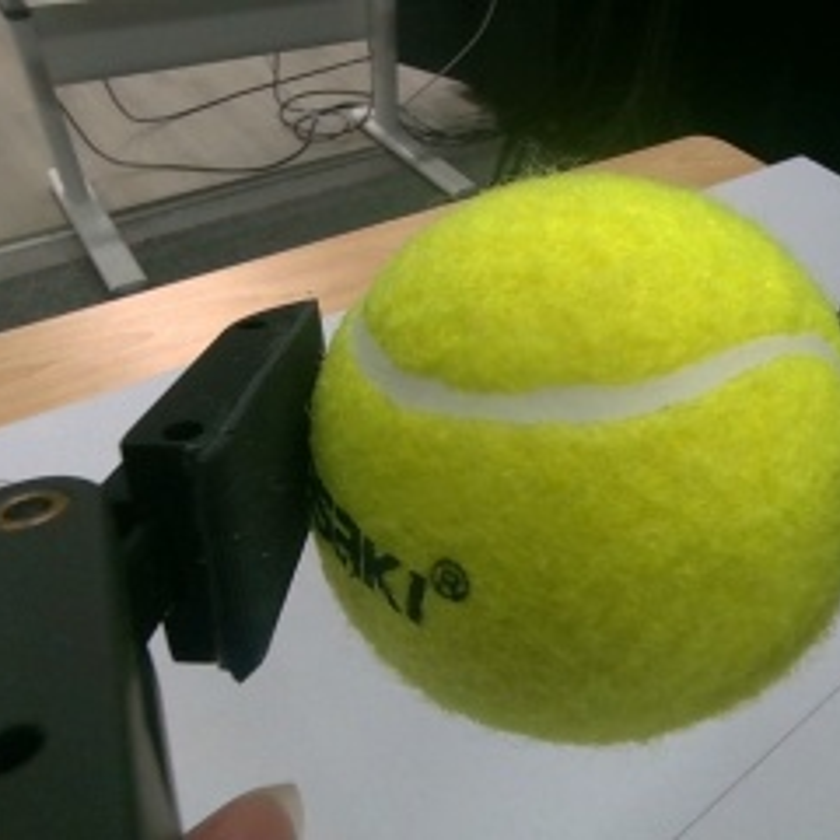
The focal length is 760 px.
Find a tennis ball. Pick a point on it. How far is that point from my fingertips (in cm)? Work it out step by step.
Where the fingertips would meet: pixel (562, 387), depth ≈ 10.8 cm
Tennis ball: pixel (596, 446), depth ≈ 7.6 cm
Forward = object depth − fingertip depth = 7.6 − 10.8 = -3.2 cm
Right of the fingertips ≈ 0.2 cm
Down from the fingertips ≈ 0.7 cm
Distance = √(forward² + right² + down²) = √((-3.2)² + 0.2² + 0.7²) = 3.3 cm
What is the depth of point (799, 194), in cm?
58.3
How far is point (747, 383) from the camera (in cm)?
7.9
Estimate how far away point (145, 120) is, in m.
2.02
